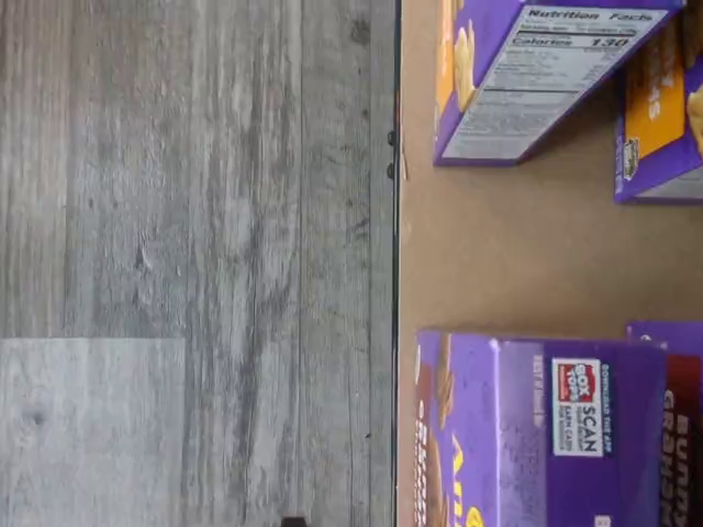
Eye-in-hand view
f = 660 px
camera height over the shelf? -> 15.0 inches
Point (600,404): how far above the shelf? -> 8.0 inches
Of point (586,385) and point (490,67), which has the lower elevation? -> point (490,67)
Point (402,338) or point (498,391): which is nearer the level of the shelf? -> point (402,338)
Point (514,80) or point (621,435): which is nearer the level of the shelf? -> point (514,80)
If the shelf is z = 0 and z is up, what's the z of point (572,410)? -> 8.0 inches
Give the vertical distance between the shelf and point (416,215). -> 0.0 inches
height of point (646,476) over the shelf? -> 8.0 inches
